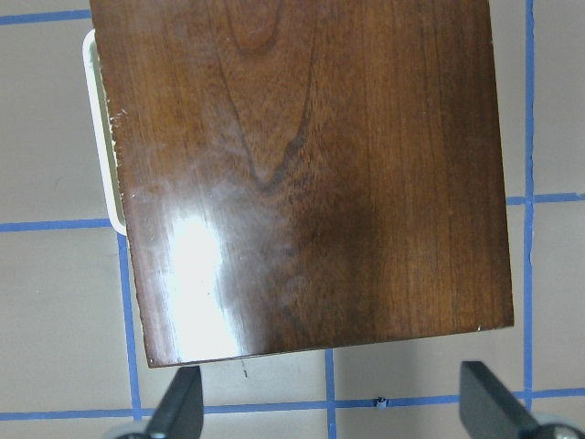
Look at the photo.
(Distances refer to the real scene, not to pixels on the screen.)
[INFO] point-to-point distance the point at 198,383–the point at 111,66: 22.9 cm
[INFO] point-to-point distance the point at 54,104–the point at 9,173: 9.9 cm
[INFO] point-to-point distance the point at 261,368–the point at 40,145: 37.6 cm
